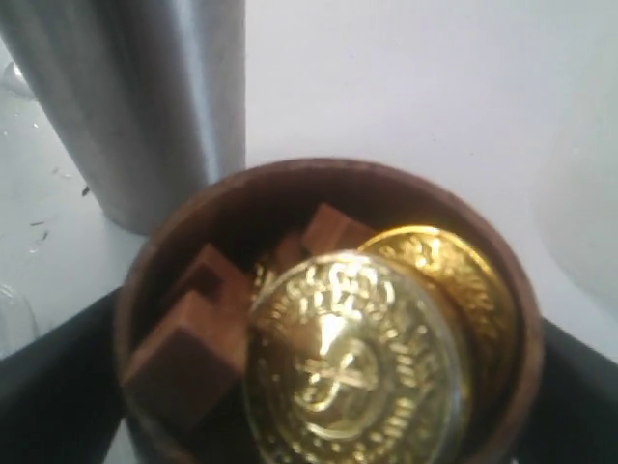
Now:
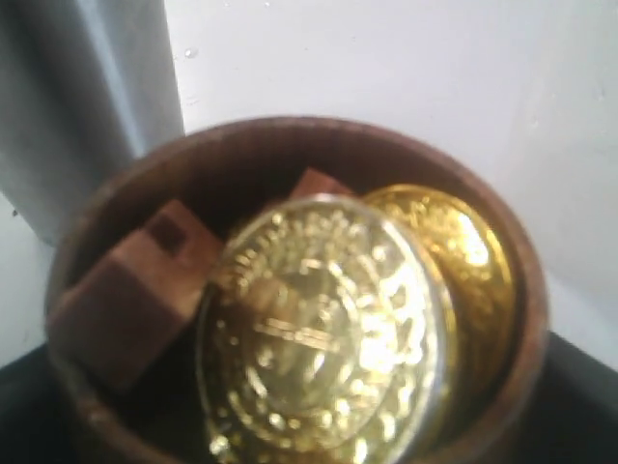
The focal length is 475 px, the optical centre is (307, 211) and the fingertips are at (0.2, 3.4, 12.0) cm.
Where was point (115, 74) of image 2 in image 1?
[200, 83]
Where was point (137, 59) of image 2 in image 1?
[220, 69]
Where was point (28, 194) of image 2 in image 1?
[108, 179]
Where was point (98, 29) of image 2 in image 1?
[192, 44]
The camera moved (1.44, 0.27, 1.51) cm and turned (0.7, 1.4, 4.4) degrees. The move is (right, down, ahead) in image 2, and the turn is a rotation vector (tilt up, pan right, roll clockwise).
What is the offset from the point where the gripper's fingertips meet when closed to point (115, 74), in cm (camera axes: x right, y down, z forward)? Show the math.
Same point in image 1: (200, 83)
Lens distortion: small
Corrected for the turn = (200, 83) rotated by (-0.7, -1.4, -4.4) degrees = (179, 97)
Parallax in x = 179 - 115 = 64 px
Pixels from centre = 179 - 307 = -128 px
Depth = (focal length × move right - pixels from centre × move ahead) / parallax = (475 × 1.44 - (-128) × 1.51) / 64 = (684 - (-193.28)) / 64 = 877.28 / 64 = 13.7 cm
Right of the camera = (x - centre x) × depth / focal length = (115 - 307) × 13.7 / 475 = -5.5 cm
Down from the camera = (y - centre y) × depth / focal length = (74 - 211) × 13.7 / 475 = -4.0 cm
From the fingertips = (right, down, depth) - fingertips = (-5.5, -4.0, 13.7) - (0.2, 3.4, 12.0) = (-5.7, -7.4, 1.7) cm
Between the fingers? no
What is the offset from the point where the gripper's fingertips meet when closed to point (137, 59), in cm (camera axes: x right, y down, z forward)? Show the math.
Same point in image 1: (220, 69)
Lens distortion: small
Corrected for the turn = (220, 69) rotated by (-0.7, -1.4, -4.4) degrees = (198, 82)
Parallax in x = 198 - 137 = 61 px
Pixels from centre = 198 - 307 = -109 px
Depth = (focal length × move right - pixels from centre × move ahead) / parallax = (475 × 1.44 - (-109) × 1.51) / 61 = (684 - (-164.59)) / 61 = 848.59 / 61 = 13.9 cm
Right of the camera = (x - centre x) × depth / focal length = (137 - 307) × 13.9 / 475 = -5.0 cm
Down from the camera = (y - centre y) × depth / focal length = (59 - 211) × 13.9 / 475 = -4.4 cm
From the fingertips = (right, down, depth) - fingertips = (-5.0, -4.4, 13.9) - (0.2, 3.4, 12.0) = (-5.2, -7.8, 1.9) cm
Between the fingers? no
